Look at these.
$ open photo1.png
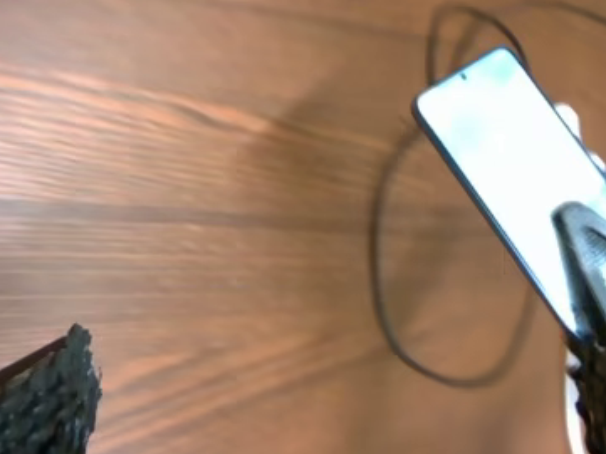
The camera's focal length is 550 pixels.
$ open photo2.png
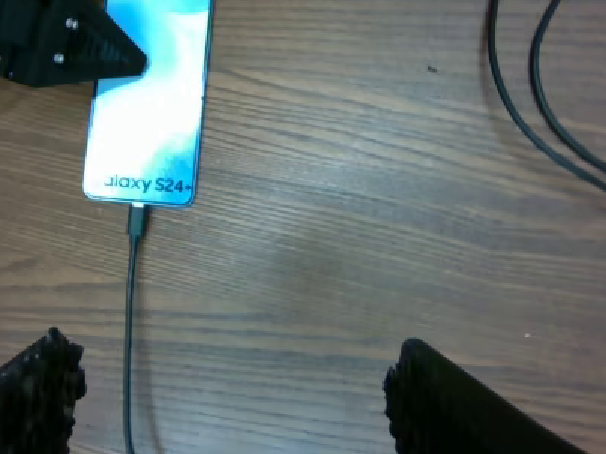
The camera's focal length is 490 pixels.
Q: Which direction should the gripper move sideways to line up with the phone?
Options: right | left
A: left
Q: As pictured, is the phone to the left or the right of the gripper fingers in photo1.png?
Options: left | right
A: right
